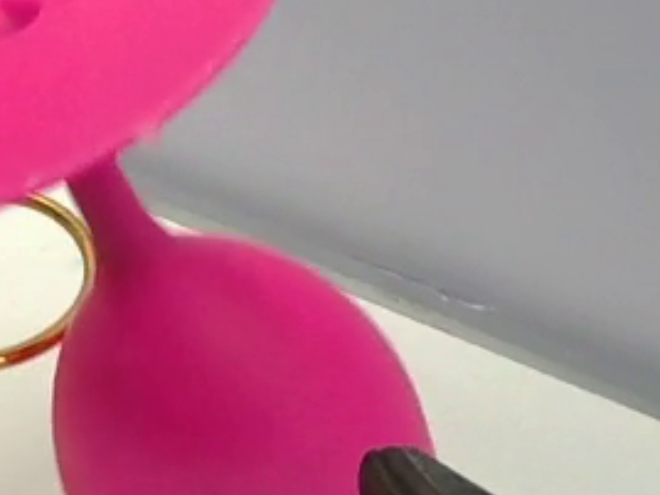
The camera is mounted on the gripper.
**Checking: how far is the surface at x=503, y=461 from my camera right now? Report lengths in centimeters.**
About 60.1 cm

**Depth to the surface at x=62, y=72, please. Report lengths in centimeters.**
About 10.4 cm

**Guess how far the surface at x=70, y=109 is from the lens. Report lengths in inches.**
About 3.9 in

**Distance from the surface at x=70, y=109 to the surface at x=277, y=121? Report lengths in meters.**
About 0.593 m

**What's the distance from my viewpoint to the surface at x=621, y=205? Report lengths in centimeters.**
About 60.6 cm

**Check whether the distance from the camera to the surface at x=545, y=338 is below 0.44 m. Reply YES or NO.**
NO

